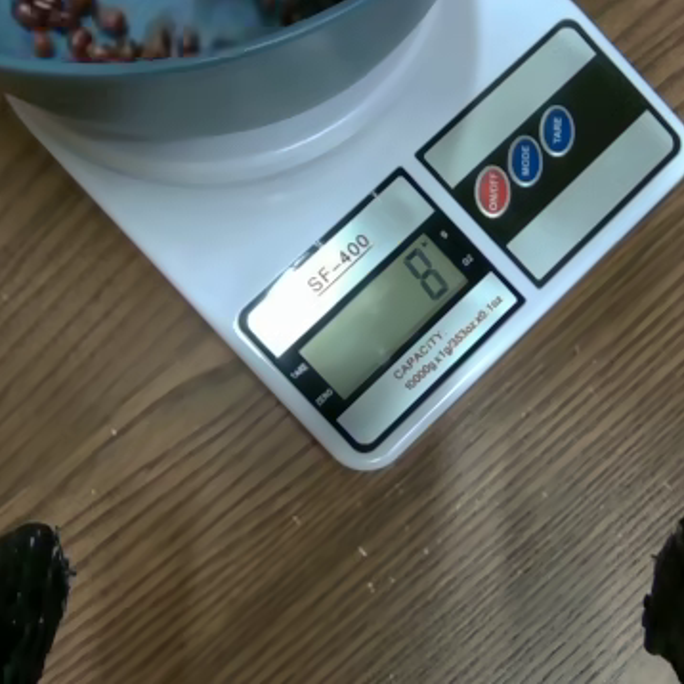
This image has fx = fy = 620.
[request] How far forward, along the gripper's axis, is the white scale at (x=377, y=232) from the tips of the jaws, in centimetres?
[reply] That'd be 10.9 cm.
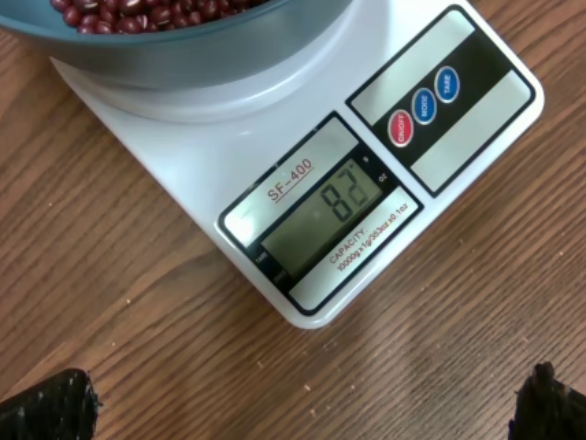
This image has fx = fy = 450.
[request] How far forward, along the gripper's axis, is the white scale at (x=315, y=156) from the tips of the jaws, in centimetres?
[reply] That'd be 10.8 cm.
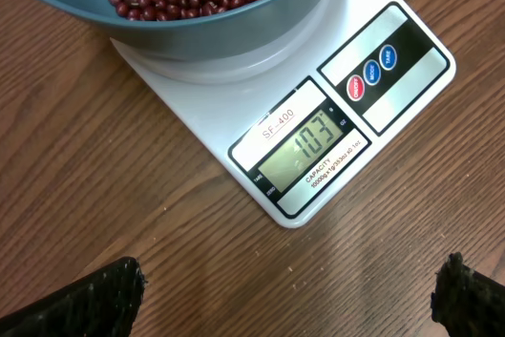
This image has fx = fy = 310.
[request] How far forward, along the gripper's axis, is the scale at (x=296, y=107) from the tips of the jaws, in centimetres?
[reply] That'd be 10.8 cm.
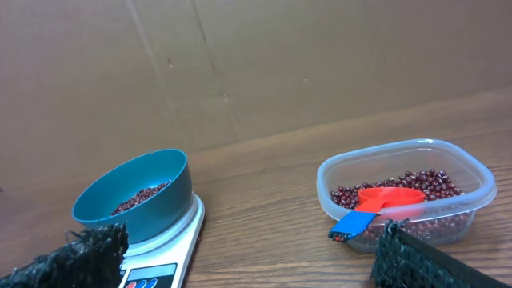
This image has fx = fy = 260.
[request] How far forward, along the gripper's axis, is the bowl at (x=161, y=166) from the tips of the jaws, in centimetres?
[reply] That'd be 31.7 cm.
